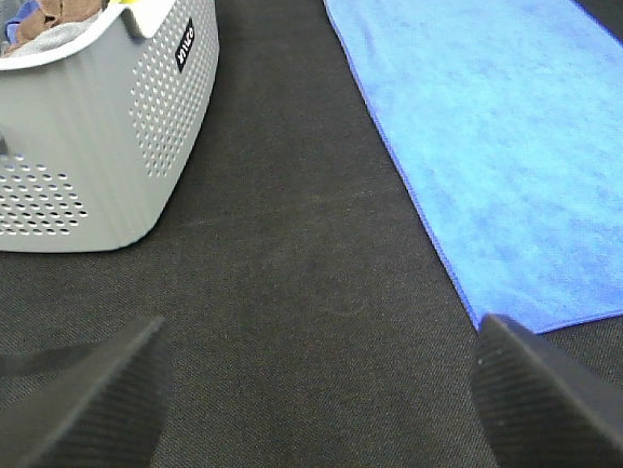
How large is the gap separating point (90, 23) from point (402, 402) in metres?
0.454

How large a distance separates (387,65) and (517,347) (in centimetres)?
55.2

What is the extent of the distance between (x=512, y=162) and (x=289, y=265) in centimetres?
24.1

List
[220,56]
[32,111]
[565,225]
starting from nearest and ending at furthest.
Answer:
[32,111] → [565,225] → [220,56]

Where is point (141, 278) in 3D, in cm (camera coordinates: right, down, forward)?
(-13.3, 3.5, 42.5)

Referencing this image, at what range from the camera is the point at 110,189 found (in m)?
0.383

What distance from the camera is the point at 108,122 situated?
0.351 meters

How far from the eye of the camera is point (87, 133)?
0.342m

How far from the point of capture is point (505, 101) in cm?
56.5

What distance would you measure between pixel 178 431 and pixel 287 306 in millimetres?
113

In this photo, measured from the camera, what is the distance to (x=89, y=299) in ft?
1.353

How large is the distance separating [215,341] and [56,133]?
175 mm

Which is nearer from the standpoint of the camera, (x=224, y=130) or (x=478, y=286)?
(x=478, y=286)

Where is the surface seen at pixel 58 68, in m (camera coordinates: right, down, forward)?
(-0.142, -0.093, 0.302)

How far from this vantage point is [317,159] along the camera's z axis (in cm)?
50.9

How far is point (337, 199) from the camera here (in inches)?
18.80

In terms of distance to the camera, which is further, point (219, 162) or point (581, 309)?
point (219, 162)

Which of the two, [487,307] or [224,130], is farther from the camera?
[224,130]

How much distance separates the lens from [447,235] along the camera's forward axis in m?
0.452

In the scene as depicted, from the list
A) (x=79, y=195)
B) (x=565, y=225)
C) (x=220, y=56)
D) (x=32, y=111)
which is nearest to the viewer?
(x=32, y=111)

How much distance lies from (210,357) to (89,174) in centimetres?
15.1

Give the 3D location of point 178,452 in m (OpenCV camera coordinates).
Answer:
(-0.083, 0.136, 0.343)

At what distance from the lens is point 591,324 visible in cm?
39.9
